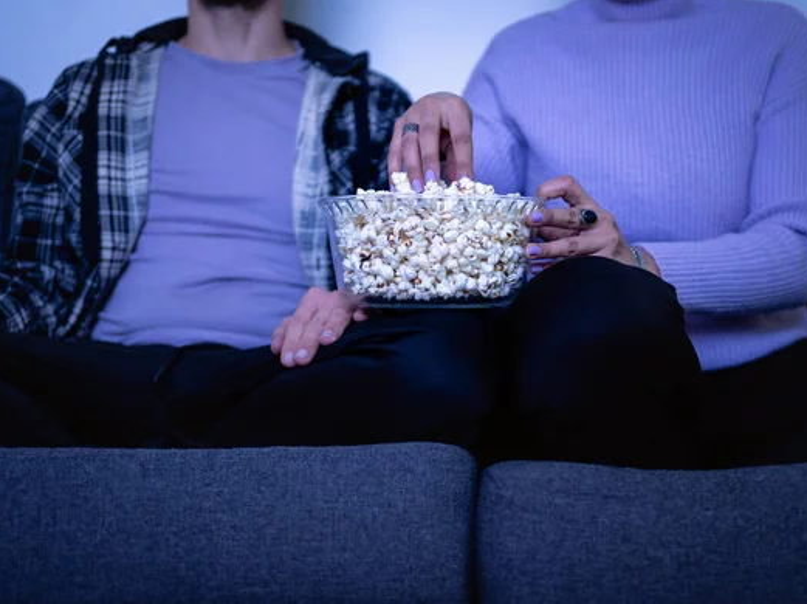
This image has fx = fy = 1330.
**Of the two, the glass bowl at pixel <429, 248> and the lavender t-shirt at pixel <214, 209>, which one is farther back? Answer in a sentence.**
Of the glass bowl at pixel <429, 248> and the lavender t-shirt at pixel <214, 209>, the one with the larger depth is the lavender t-shirt.

